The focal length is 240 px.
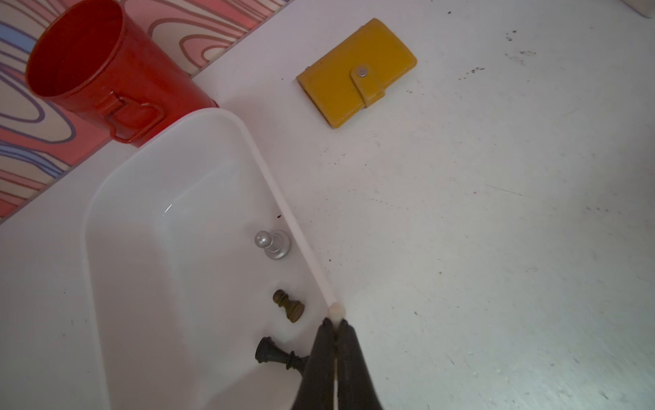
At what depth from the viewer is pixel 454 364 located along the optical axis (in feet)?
0.569

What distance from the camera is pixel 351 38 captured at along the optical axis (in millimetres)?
254

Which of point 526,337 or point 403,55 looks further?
point 403,55

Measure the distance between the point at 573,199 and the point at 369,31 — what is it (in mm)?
234

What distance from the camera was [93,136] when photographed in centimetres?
34.1

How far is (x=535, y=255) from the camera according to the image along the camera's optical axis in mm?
179

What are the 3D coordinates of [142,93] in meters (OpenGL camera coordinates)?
(-0.153, 0.086, -0.200)

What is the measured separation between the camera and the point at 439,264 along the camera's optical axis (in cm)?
19.3

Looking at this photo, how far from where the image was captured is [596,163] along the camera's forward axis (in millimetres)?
185

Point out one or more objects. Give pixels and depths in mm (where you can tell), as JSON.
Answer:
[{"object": "storage box", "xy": [279, 200]}, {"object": "red cup", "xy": [102, 68], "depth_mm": 172}]

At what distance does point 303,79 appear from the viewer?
25.8cm

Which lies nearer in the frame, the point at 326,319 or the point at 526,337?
the point at 326,319

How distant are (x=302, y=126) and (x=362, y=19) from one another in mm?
146

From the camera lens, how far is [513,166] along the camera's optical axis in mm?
199

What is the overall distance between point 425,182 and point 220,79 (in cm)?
27.6

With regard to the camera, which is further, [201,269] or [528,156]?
[201,269]

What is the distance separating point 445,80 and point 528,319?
0.679 ft

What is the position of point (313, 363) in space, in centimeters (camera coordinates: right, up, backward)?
(-0.4, -4.5, -7.3)
